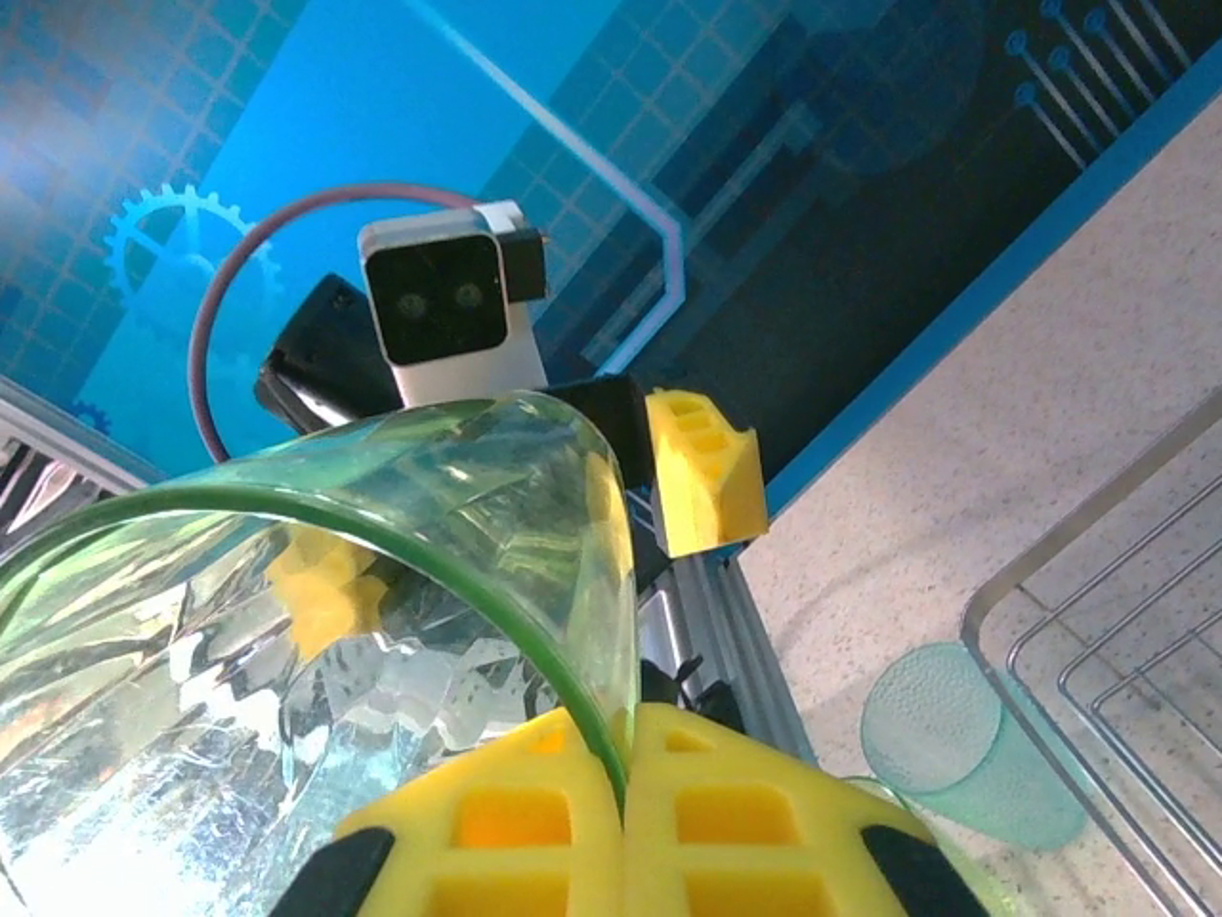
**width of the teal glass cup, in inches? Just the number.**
2.2

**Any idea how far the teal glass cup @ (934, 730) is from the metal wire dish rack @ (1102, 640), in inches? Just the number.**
5.3

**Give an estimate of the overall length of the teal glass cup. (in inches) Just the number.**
4.2

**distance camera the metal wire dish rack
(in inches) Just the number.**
16.0

